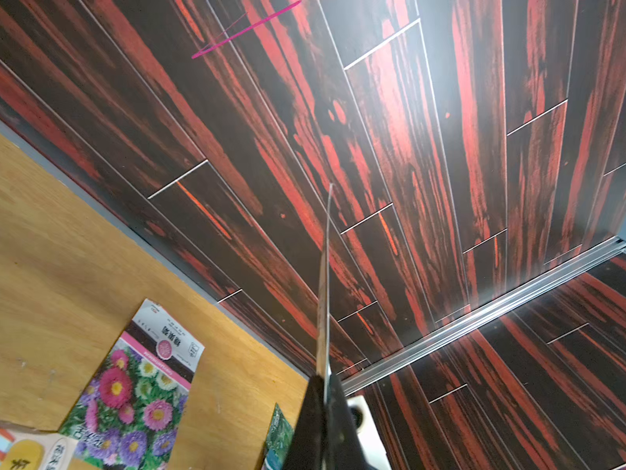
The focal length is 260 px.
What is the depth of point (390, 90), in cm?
37.5
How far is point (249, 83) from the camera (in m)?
0.333
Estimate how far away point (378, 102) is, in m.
0.380
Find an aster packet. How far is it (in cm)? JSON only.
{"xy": [134, 398], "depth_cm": 28.2}
